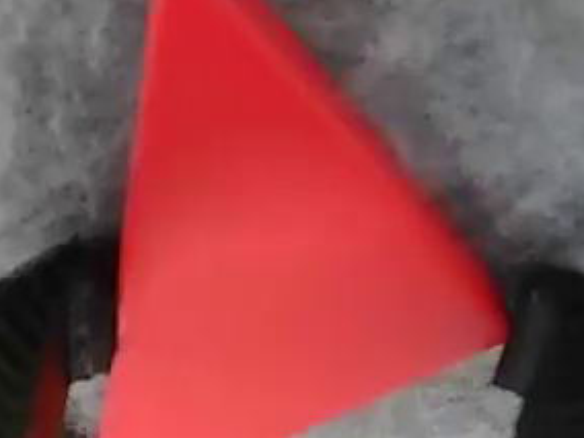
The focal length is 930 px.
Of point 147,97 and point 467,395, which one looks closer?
point 147,97

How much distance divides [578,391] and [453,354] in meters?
0.03

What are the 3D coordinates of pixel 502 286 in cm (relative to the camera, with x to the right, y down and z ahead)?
(2.7, 0.8, 12.8)

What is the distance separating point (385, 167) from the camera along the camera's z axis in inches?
4.30

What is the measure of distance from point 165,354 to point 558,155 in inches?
2.13

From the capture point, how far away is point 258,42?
0.313ft

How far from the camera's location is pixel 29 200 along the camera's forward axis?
112mm

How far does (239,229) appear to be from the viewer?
109 mm

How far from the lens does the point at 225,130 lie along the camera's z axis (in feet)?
0.33

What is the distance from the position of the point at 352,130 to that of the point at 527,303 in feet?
0.11

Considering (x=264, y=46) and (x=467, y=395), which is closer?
(x=264, y=46)

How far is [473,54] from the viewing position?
0.332 ft

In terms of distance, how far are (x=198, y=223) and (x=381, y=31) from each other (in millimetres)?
30

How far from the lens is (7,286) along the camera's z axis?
0.11m

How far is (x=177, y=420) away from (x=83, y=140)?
0.05 m

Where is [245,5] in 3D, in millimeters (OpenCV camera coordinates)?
(-5, -22, 94)

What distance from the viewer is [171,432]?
0.449 ft

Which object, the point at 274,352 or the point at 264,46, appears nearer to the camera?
the point at 264,46

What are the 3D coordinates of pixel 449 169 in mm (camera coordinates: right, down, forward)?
(18, -6, 112)

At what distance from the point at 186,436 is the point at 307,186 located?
0.05m

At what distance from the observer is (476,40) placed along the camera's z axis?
10.0 cm
